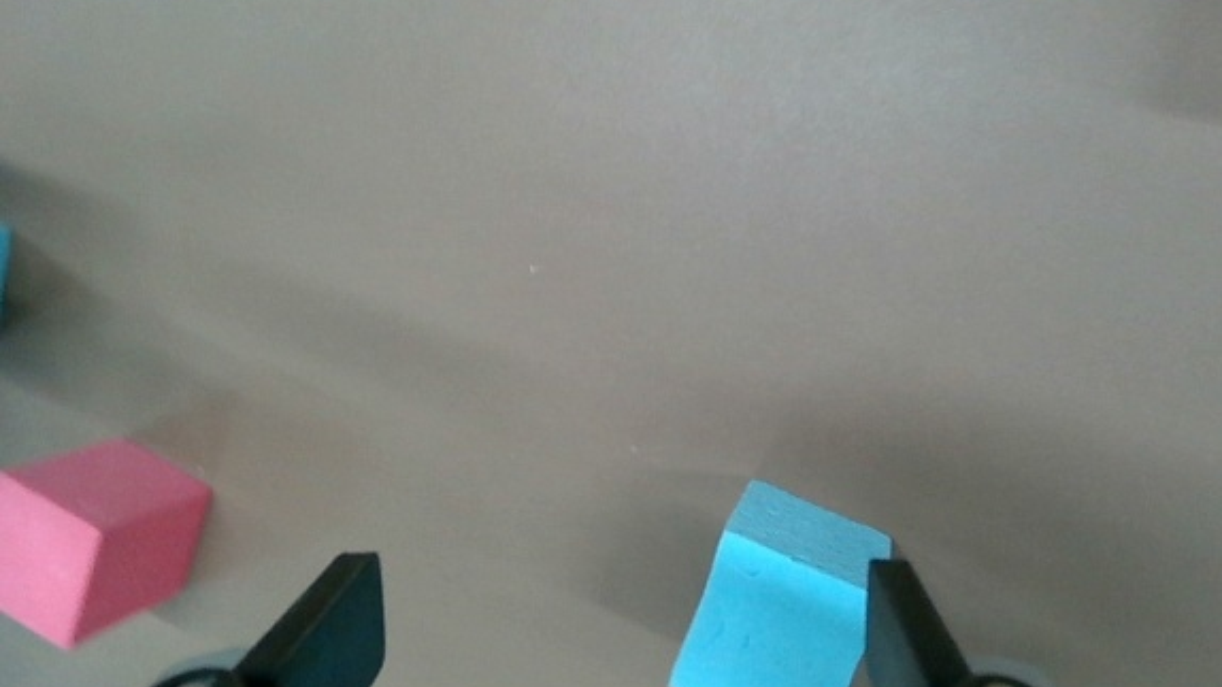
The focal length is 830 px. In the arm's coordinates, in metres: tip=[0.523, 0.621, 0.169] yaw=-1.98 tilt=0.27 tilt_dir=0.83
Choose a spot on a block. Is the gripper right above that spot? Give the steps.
Block: at (101, 520)
Spot straight below the gripper: (767, 412)
Gap right in the picture ≈ -0.285 m
Gap up in the picture ≈ -0.047 m
Picture right, in the arm's axes = (cos(yaw), sin(yaw)) = (cos(-1.98), sin(-1.98)) = (-0.398, -0.917)
Picture up, in the arm's axes = (-sin(yaw), cos(yaw)) = (0.917, -0.398)
Move = gap right · picture right + gap up · picture up = -0.285 · (-0.398, -0.917) + (-0.047) · (0.917, -0.398) = (0.070, 0.280) m
Goal = tip + move = (0.523, 0.621) + (0.070, 0.280) = (0.593, 0.901) m
Distance to move = √(0.070² + 0.280²) = 0.289 m
Lined up (within 0.02 m)? 0.289 ≥ 0.02, so no
